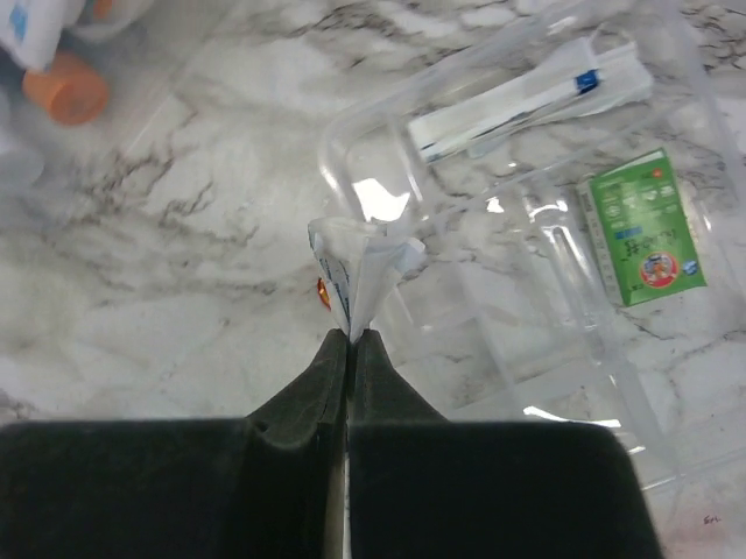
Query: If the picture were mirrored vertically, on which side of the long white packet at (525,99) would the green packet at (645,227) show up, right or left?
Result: Right
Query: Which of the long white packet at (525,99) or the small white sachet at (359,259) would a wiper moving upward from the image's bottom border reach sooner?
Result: The small white sachet
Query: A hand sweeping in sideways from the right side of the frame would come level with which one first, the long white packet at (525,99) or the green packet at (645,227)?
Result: The green packet
